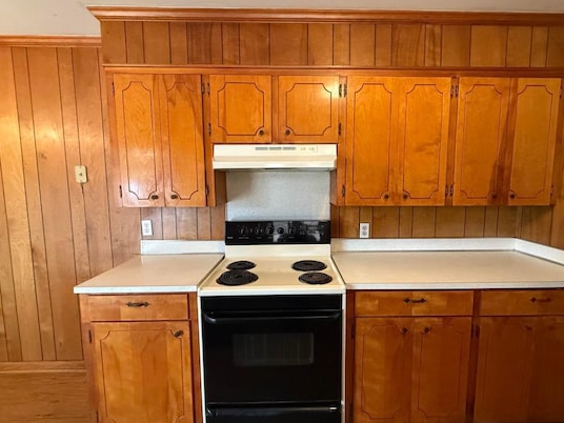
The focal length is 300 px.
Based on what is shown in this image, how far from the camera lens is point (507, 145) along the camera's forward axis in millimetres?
1854

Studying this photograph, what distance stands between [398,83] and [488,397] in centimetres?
196

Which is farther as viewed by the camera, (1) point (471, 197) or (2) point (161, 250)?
(2) point (161, 250)

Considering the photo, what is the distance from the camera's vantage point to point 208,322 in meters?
1.65

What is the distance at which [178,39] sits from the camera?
1919 millimetres

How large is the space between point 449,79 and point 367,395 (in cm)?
198

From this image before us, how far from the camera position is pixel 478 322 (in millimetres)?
1647

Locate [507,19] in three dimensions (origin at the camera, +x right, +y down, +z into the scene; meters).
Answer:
(1.43, -1.21, 1.79)

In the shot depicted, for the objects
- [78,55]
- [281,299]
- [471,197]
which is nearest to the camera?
[281,299]

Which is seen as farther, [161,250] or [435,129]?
[161,250]

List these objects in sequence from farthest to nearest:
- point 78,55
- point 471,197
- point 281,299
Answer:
point 78,55
point 471,197
point 281,299

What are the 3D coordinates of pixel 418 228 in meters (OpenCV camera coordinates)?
(1.05, 0.13, 2.23)

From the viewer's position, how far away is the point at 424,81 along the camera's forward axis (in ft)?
6.02

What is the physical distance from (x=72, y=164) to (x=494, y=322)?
3.04m

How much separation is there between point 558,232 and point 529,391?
1.02m

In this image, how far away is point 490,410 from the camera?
5.58 feet

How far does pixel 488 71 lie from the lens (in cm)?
183

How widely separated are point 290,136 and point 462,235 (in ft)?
4.98

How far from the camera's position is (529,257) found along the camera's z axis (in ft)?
6.70

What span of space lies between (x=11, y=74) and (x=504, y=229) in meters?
3.85

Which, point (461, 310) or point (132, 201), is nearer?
point (461, 310)

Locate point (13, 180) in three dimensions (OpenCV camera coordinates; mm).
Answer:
(-2007, -235, 2389)

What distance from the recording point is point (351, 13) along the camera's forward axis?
5.99 feet
